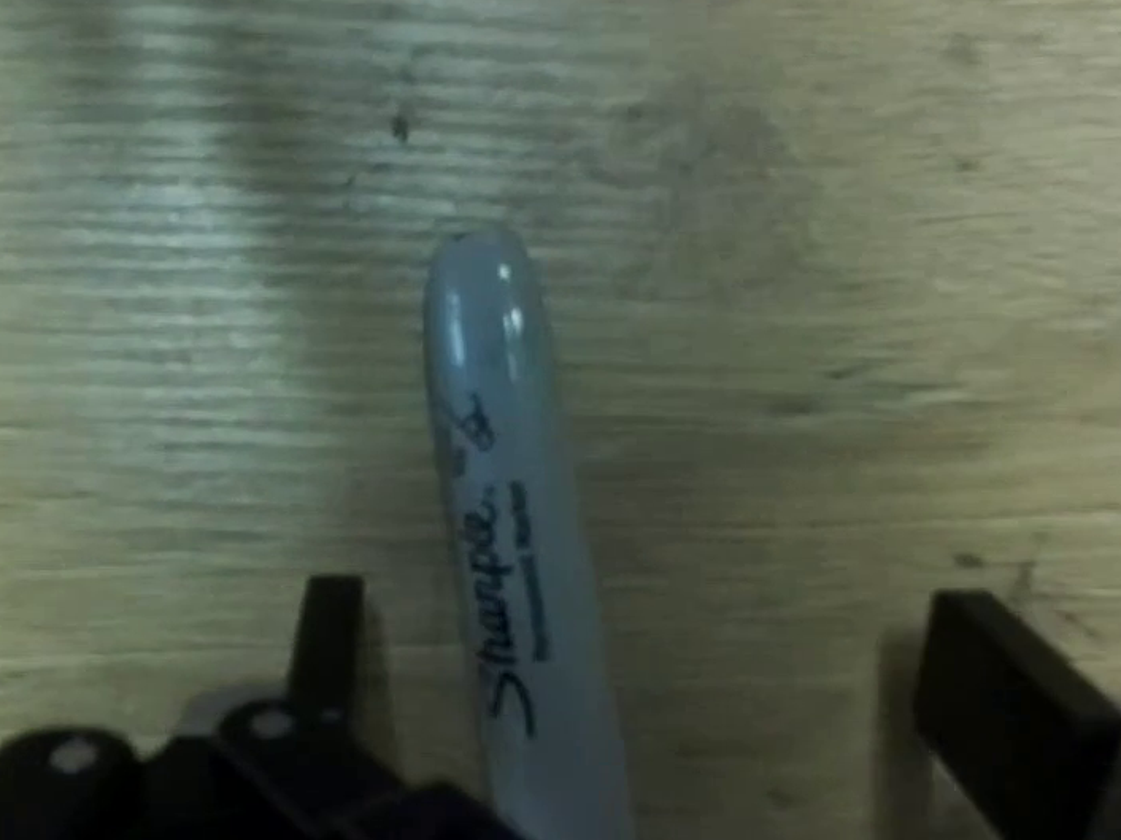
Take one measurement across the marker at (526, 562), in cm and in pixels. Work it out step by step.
Actual span ≈ 1.8 cm
Opposite edges: (463, 573), (590, 552)
Span in the image = √((590 - 463)² + (573 - 552)²) = 129 px
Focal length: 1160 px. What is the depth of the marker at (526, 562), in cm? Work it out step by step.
Distance from the camera = focal length × actual span / span in the image = 1160 × 1.8 / 129 = 16.2 cm
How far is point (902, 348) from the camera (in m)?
0.18
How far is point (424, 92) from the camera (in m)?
0.18
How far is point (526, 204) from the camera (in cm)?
17.8
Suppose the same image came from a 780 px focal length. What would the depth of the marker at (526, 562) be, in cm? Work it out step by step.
Distance from the camera = focal length × actual span / span in the image = 780 × 1.8 / 129 = 10.9 cm
